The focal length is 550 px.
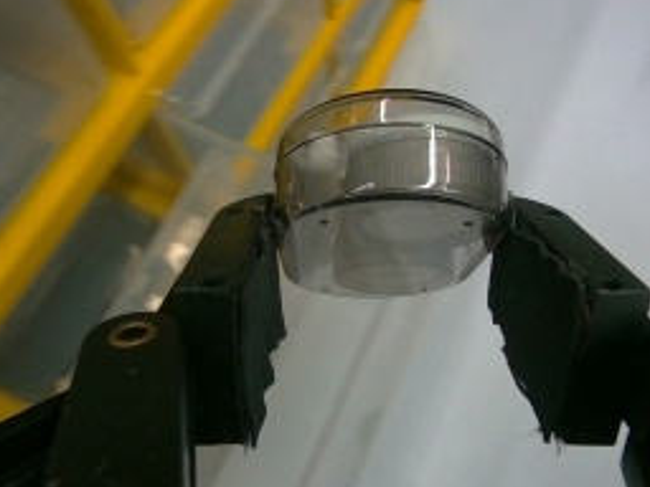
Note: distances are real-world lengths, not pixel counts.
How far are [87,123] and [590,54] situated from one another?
1.288 feet

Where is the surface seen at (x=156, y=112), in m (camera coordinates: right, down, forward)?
(-0.052, -0.041, 0.170)

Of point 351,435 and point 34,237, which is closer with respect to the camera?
point 34,237

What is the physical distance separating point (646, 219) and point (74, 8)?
1.193 feet

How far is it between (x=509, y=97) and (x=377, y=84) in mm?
101

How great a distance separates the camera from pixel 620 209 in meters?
0.37

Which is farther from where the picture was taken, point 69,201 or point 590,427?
point 69,201

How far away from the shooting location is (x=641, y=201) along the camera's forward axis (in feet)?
1.22

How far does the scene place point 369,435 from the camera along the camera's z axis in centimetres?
32.7

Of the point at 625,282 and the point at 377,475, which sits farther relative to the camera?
the point at 377,475

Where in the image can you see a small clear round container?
(389, 191)

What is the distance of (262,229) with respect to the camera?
0.10m

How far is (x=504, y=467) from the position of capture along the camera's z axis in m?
0.32

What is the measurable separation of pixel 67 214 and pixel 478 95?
0.33 m

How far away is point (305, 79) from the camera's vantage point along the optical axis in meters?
0.28

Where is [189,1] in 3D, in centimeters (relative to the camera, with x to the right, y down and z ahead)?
(-4.3, -7.6, 17.1)

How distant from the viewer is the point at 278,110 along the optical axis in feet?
0.88

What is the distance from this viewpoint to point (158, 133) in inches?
7.18
